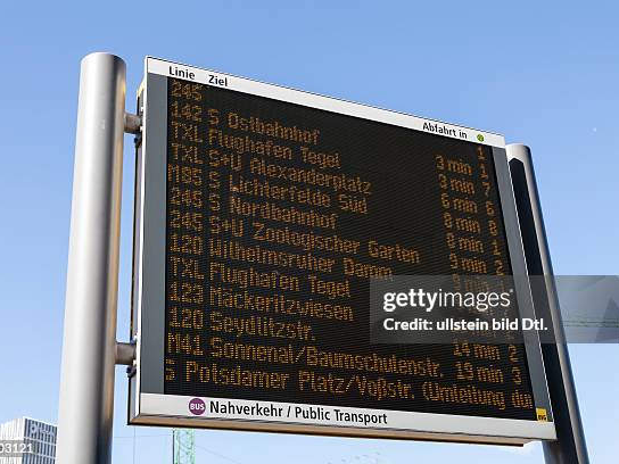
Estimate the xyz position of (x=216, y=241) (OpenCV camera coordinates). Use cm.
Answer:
(-94, 10, 871)

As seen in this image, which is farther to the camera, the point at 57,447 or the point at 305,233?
the point at 305,233

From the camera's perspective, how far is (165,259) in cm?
840

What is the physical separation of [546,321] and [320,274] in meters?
3.45

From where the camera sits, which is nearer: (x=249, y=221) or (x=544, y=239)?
(x=249, y=221)

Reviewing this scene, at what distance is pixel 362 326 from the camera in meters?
9.06

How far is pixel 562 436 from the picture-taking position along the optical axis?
10360mm

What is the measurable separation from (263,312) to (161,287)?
107 centimetres

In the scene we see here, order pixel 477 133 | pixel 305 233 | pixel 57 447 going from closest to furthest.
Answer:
pixel 57 447
pixel 305 233
pixel 477 133

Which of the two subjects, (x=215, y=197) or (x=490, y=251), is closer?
(x=215, y=197)

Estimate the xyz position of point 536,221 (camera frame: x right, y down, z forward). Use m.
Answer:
(3.05, -0.15, 11.58)

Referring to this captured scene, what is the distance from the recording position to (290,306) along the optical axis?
8796 mm

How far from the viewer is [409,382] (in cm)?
912

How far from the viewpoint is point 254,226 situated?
9.01m

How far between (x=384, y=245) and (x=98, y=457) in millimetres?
3872

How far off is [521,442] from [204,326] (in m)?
4.05

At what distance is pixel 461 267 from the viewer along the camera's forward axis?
33.3 feet

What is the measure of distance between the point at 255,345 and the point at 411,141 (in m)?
3.71

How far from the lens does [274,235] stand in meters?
9.09

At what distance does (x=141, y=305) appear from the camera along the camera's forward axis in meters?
8.12

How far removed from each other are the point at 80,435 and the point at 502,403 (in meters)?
4.63

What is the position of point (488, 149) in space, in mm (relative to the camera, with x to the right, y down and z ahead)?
(2377, -1094, 11413)

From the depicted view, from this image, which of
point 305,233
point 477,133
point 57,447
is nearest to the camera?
point 57,447
